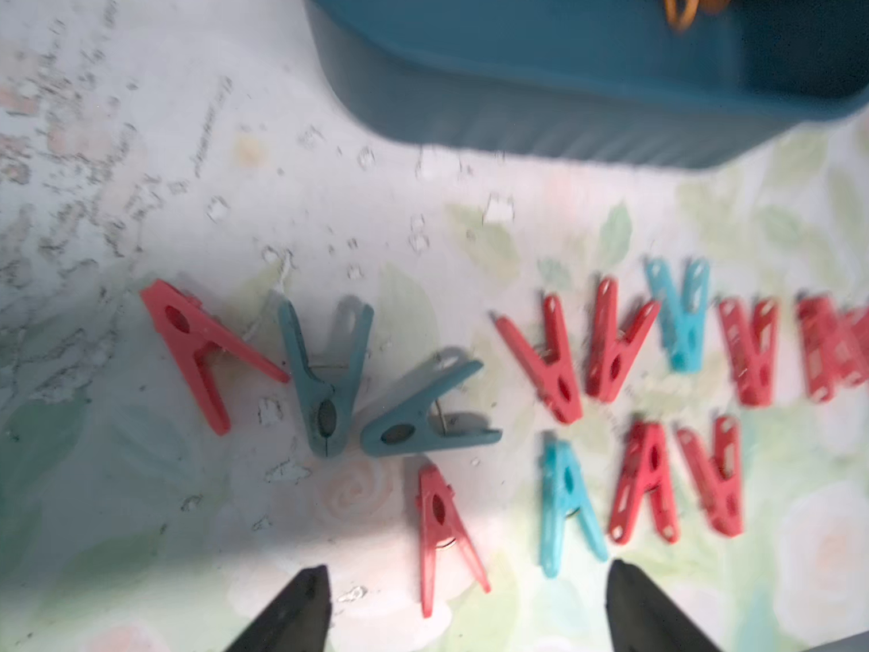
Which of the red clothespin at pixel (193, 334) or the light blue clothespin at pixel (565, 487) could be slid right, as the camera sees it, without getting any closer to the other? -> The light blue clothespin
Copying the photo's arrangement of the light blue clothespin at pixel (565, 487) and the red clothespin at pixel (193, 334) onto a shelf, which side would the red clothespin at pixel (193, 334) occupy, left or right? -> Left
